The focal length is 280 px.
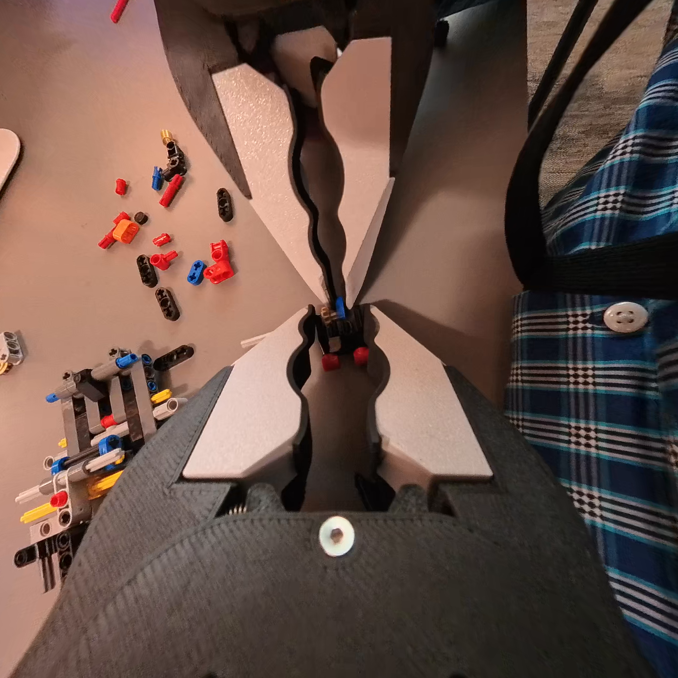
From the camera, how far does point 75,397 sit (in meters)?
0.161

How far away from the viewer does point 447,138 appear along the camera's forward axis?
17.2cm

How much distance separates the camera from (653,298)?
0.279ft

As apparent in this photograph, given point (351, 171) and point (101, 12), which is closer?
point (351, 171)

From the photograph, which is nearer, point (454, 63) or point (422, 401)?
point (422, 401)

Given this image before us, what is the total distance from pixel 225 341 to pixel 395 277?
104 millimetres

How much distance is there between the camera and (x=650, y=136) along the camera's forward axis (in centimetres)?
10.0

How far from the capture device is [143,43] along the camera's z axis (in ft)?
0.789

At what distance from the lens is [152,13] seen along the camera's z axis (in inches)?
9.78

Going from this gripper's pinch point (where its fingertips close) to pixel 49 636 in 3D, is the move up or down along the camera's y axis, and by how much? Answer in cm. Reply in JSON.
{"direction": "down", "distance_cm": 5.9}

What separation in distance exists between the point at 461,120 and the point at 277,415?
20.4 cm

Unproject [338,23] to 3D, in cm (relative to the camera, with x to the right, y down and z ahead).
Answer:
(0.0, -10.3, 9.3)

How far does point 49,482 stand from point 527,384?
0.205m

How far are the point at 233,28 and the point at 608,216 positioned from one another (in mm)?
147

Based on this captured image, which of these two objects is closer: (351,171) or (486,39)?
(351,171)

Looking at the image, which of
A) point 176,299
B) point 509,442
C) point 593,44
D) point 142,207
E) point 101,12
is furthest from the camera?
point 101,12

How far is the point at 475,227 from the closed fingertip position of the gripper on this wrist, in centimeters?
8.8

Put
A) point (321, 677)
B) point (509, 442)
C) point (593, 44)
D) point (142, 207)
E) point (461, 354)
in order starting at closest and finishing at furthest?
point (321, 677) → point (509, 442) → point (593, 44) → point (461, 354) → point (142, 207)

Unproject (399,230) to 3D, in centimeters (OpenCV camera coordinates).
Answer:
(3.5, -6.2, 16.3)

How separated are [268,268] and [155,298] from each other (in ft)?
0.247

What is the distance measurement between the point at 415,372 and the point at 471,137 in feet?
0.532

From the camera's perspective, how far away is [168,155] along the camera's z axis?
0.197 metres

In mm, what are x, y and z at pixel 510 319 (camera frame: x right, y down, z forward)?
(86, -10, 142)

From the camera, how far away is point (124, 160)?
212 mm

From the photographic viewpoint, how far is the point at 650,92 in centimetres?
10.4

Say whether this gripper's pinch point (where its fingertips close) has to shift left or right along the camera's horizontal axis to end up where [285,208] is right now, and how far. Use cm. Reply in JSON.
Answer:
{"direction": "left", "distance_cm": 2.3}

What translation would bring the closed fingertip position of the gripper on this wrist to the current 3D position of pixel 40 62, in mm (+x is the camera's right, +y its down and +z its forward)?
(-271, -236, 106)
